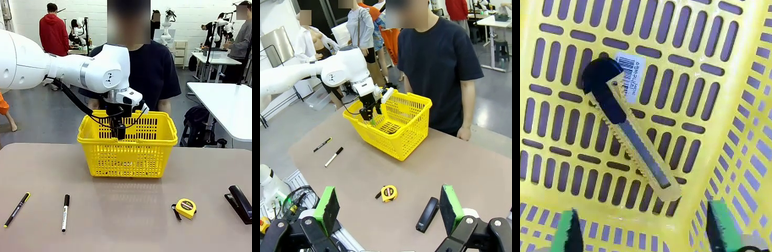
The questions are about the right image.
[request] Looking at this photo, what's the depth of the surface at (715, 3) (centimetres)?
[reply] Around 23.0 centimetres
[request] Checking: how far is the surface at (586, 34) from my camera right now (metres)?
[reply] Around 0.239 metres
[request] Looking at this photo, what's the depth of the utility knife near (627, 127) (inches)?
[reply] Around 10.0 inches
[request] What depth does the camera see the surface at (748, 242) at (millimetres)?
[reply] Around 111 millimetres
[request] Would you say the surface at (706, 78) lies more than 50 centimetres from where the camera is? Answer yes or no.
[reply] No
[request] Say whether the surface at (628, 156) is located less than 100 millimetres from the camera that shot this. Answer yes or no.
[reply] No
